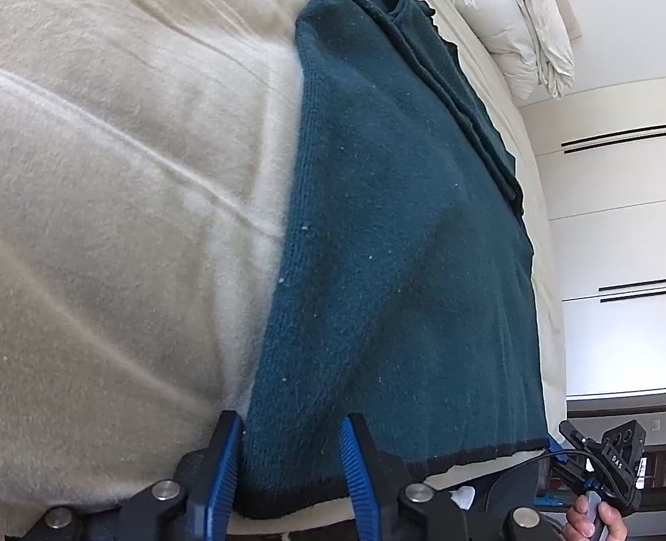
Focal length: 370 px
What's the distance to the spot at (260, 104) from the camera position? I'd estimate 5.1 inches.
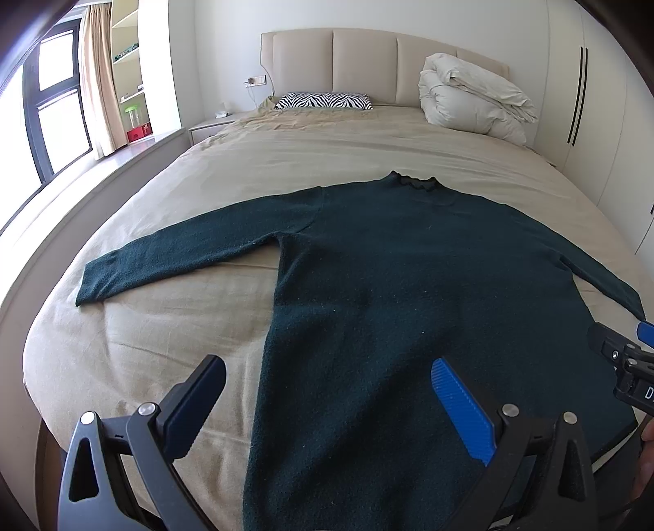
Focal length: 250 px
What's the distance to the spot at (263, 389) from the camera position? I'd estimate 7.7 inches.
